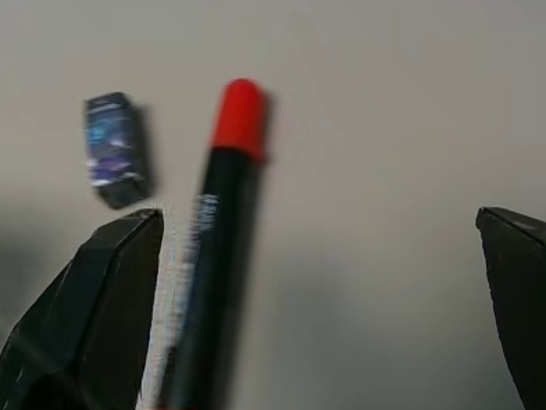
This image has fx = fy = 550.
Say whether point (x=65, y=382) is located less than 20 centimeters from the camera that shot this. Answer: yes
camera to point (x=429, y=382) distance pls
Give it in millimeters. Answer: 160 millimeters
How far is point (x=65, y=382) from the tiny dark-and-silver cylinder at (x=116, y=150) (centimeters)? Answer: 12.4 centimeters
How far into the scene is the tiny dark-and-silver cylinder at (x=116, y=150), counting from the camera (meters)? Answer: 0.190 meters
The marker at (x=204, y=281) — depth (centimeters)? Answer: 17.2 centimeters
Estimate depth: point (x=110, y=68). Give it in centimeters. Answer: 22.7 centimeters
